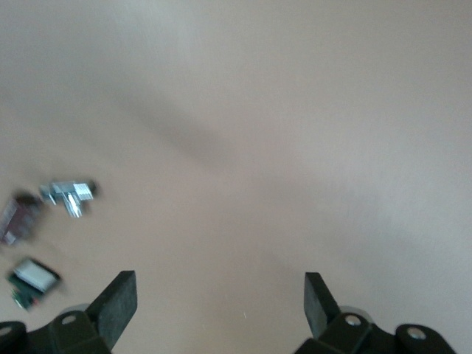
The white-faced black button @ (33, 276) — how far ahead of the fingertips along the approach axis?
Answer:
18.5 cm
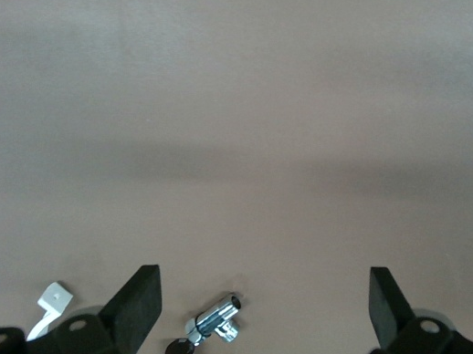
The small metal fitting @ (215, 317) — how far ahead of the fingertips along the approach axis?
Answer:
17.2 cm
